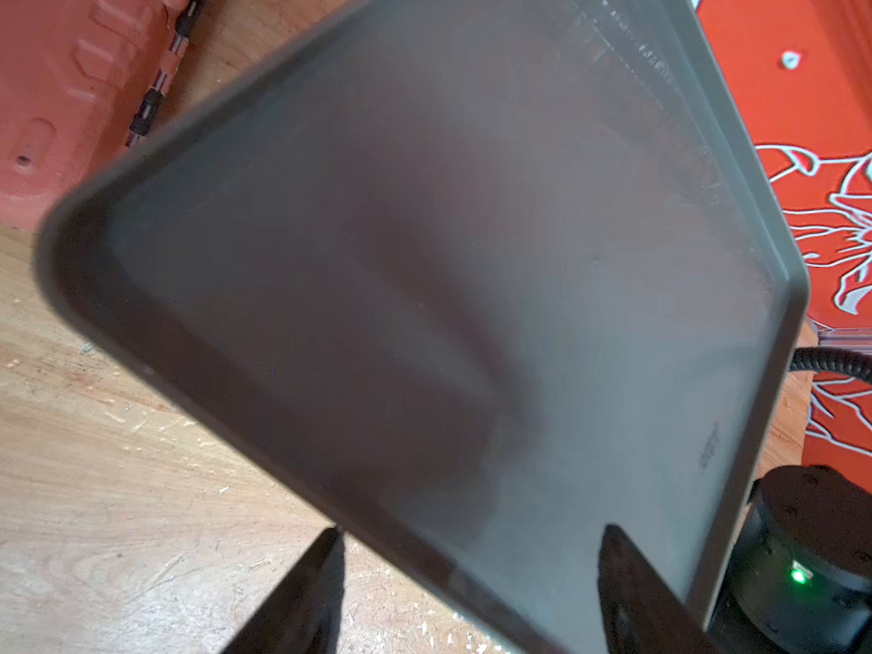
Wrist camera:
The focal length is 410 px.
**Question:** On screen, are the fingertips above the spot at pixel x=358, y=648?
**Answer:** Yes.

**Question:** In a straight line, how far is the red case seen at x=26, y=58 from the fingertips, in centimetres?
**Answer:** Roughly 25.2 centimetres.

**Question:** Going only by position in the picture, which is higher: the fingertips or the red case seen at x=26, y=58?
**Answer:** The red case seen at x=26, y=58.

